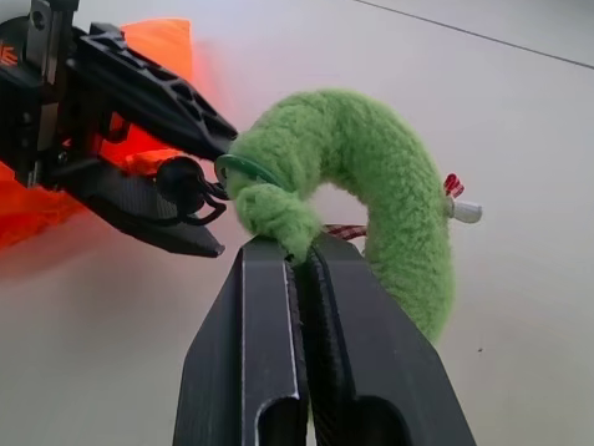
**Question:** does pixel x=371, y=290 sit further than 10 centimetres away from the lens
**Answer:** no

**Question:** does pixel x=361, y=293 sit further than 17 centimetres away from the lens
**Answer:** no

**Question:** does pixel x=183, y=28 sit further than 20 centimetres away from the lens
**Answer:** yes

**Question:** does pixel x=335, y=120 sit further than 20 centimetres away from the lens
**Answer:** no

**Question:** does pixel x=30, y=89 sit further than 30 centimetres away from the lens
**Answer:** no

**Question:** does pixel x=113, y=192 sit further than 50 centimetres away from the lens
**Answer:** no

